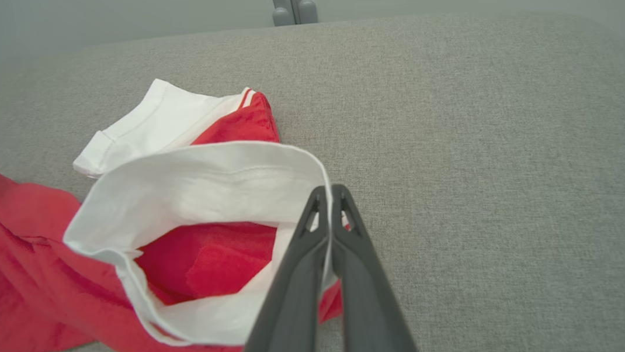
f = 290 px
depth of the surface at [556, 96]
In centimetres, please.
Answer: 22.8 cm
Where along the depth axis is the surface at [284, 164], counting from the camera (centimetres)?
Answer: 11.6 cm
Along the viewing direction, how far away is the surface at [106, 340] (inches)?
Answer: 6.1 in
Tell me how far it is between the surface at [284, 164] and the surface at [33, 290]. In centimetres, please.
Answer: 18.0 cm
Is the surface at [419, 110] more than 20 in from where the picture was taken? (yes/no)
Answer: no
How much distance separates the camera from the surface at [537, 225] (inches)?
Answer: 6.9 in
